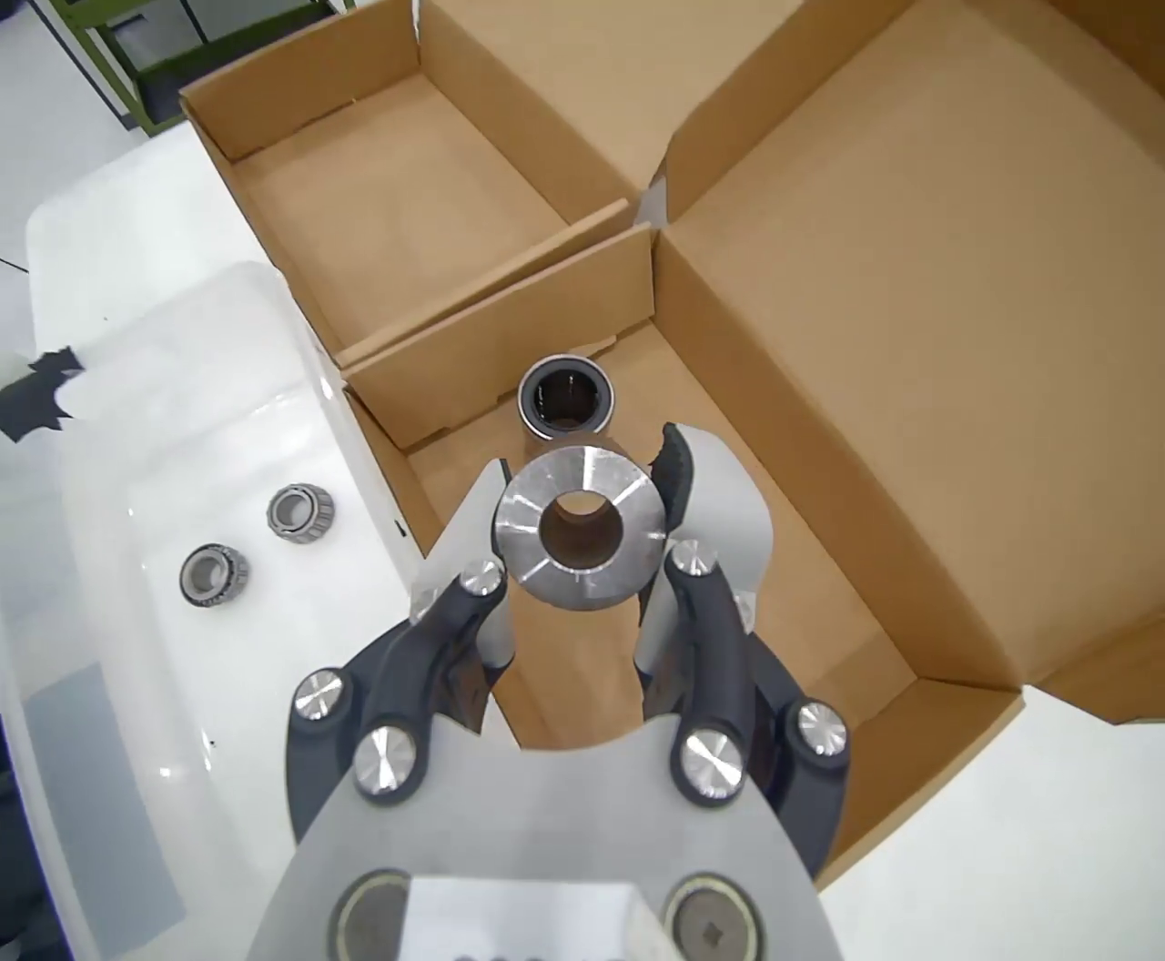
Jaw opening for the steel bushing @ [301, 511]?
4.0 cm
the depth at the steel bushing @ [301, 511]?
27.7 cm
